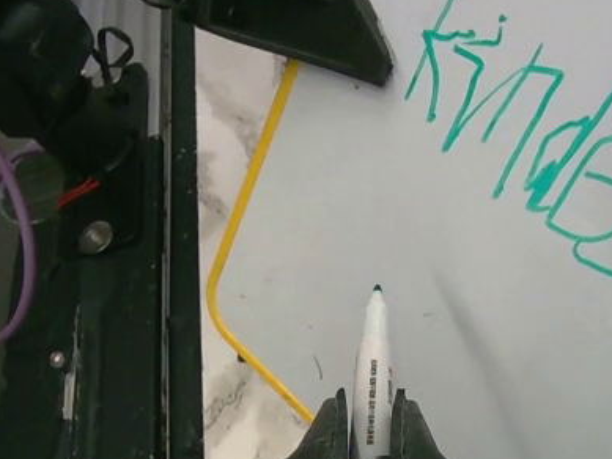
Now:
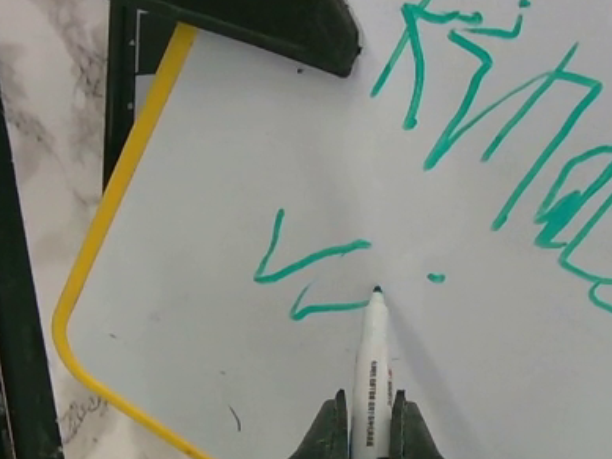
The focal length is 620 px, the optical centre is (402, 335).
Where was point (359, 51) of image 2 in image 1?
[391, 67]
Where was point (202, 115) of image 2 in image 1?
[296, 128]
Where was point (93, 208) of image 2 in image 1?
hidden
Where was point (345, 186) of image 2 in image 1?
[387, 171]
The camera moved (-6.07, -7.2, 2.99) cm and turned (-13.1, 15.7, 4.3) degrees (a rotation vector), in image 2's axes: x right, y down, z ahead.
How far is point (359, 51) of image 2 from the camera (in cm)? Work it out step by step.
In image 1: (391, 67)
Lens distortion: small
Without the rotation = (391, 67) rotated by (13.1, -15.7, -4.3) degrees = (169, -136)
Shift in x = 169 - 359 = -190 px
Pixels from centre = 169 - 402 = -233 px
Depth = (focal length × move right - pixels from centre × move ahead) / shift = (620 × (-6.07) - (-233) × 2.99) / (-190) = (-3763.4 - (-696.67)) / (-190) = -3066.73 / (-190) = 16.1 cm
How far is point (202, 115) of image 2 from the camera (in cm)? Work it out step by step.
In image 1: (296, 128)
Lens distortion: small
Without the rotation = (296, 128) rotated by (13.1, -15.7, -4.3) degrees = (56, -61)
Shift in y = -61 - 115 = -176 px
Pixels from centre = -61 - 335 = -396 px
Depth = (focal length × move down - pixels from centre × move ahead) / shift = (620 × (-7.2) - (-396) × 2.99) / (-176) = (-4464 - (-1184.04)) / (-176) = -3279.96 / (-176) = 18.6 cm
